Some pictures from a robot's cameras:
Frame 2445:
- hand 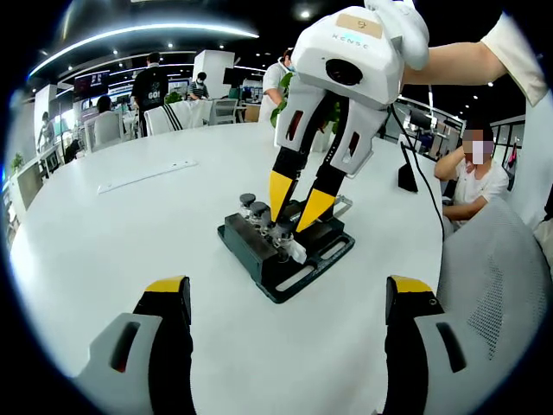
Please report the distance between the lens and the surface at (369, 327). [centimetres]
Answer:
14 cm.
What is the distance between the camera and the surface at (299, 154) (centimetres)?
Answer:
15 cm.
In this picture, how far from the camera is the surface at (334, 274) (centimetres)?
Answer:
20 cm.
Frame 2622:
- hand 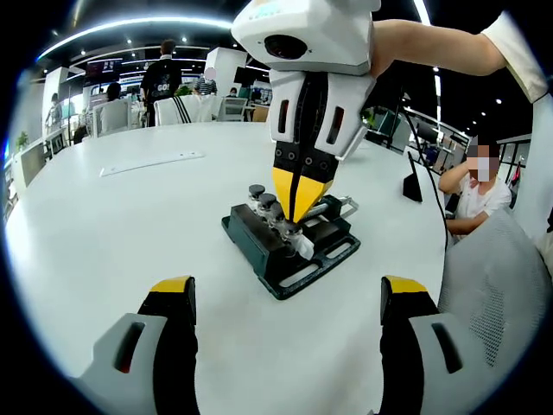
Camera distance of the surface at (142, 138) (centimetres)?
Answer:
55 cm.
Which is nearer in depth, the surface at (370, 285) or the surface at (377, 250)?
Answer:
The surface at (370, 285).
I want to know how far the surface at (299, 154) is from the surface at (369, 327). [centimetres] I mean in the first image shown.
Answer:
19 cm.
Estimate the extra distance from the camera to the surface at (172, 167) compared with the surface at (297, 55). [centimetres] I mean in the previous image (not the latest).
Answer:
34 cm.
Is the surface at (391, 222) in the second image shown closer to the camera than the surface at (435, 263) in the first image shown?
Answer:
No.
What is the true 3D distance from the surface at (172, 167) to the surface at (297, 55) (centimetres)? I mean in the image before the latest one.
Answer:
46 cm.
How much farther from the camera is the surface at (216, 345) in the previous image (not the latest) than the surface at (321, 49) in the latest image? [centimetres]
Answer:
5 cm.
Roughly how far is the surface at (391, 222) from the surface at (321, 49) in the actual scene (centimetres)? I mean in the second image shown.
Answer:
35 cm.
